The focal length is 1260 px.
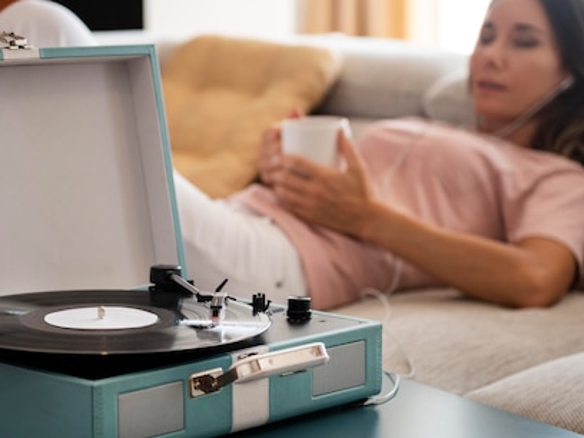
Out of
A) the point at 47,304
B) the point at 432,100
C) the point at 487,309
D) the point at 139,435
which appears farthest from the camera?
the point at 432,100

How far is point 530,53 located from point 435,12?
219 centimetres

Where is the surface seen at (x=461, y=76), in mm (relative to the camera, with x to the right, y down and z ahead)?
(311, -262, 2326)

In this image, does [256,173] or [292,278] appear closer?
[292,278]

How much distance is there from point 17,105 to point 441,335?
2.42 ft

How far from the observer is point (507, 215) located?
6.76ft

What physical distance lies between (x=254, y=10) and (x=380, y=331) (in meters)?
3.68

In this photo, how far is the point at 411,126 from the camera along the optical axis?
220cm

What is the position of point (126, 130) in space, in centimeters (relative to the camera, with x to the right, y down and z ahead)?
(-17, -9, 131)

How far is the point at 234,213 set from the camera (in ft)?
6.40

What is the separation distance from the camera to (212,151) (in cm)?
249

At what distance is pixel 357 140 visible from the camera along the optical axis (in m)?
2.38

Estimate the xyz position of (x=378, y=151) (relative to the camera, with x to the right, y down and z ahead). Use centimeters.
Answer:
(15, -12, 218)

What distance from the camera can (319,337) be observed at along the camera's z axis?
1108 millimetres

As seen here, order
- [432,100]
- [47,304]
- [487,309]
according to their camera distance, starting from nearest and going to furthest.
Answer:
1. [47,304]
2. [487,309]
3. [432,100]

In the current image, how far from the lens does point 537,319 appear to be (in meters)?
1.84

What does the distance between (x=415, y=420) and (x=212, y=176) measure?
131 cm

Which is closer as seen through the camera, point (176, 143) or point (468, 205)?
point (468, 205)

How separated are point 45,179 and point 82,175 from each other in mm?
44

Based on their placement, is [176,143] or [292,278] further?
[176,143]

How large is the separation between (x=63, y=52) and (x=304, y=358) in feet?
1.24

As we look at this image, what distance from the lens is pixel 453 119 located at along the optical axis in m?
2.30

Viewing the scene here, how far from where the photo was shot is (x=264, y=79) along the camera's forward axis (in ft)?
8.40
